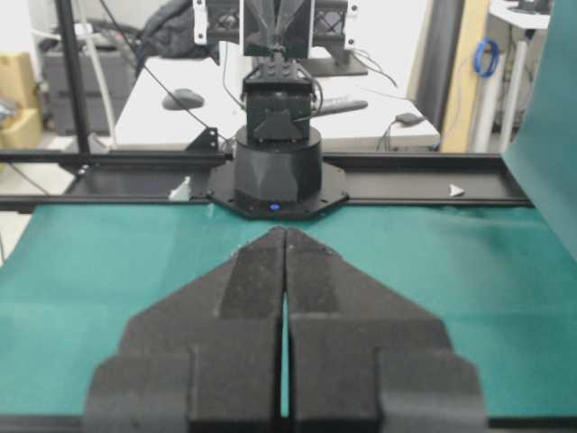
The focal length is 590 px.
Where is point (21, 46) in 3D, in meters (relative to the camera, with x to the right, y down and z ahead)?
(-1.462, -0.991, 3.244)

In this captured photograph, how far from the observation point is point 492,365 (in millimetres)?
549

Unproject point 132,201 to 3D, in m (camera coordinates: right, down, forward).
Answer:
(-0.209, -0.032, 0.807)

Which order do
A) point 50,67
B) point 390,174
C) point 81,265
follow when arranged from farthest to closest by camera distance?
point 50,67 > point 390,174 > point 81,265

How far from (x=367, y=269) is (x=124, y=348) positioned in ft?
2.014

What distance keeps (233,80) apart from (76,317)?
65.7cm

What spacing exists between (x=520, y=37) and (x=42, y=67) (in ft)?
8.200

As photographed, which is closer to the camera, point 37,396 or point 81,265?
point 37,396

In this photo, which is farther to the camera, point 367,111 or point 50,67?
point 50,67

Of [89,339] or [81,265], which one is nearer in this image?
[89,339]

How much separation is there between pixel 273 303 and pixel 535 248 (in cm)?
70.5

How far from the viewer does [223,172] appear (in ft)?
2.828

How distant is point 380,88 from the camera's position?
1.348 meters

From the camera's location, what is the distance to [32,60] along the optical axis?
329.1 centimetres

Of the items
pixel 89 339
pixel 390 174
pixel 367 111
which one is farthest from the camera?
pixel 367 111

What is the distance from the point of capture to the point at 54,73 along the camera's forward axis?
316.7 cm

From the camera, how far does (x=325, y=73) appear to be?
56.41 inches

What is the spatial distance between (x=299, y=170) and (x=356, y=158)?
0.199m

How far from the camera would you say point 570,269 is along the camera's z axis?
0.692 m

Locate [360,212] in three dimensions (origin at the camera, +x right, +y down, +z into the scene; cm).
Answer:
(10.4, -1.7, 80.7)

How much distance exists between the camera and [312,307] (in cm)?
10.6

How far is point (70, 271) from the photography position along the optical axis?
66.1 centimetres

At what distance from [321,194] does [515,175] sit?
0.888ft
